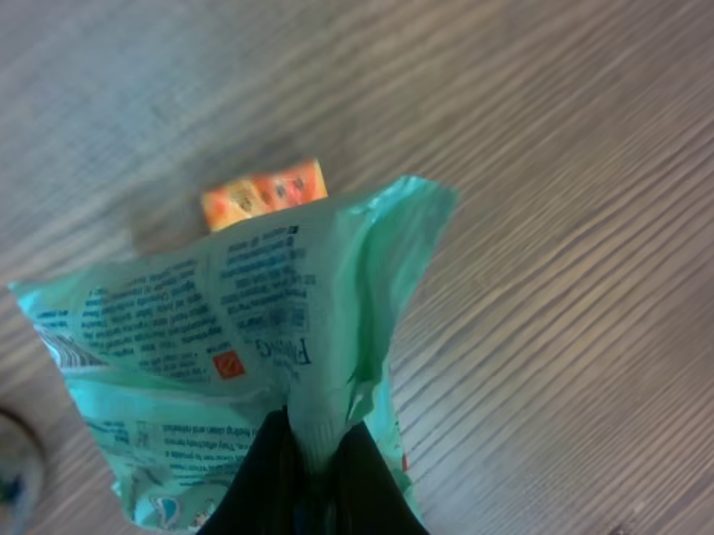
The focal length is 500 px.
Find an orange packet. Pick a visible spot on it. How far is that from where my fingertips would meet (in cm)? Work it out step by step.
Where the fingertips would meet: at (321, 440), depth: about 9.5 cm
Orange packet: at (263, 191), depth: about 21.7 cm
Forward = object depth - fingertip depth = 21.7 - 9.5 = 12.2 cm
Right of the fingertips: about -2.6 cm
Down from the fingertips: about -6.4 cm
Distance = sqrt(forward^2 + right^2 + down^2) = sqrt(12.2^2 + (-2.6)^2 + (-6.4)^2) = 14.0 cm
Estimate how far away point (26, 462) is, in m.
0.216
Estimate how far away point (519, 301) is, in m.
0.283
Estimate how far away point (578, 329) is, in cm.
29.6
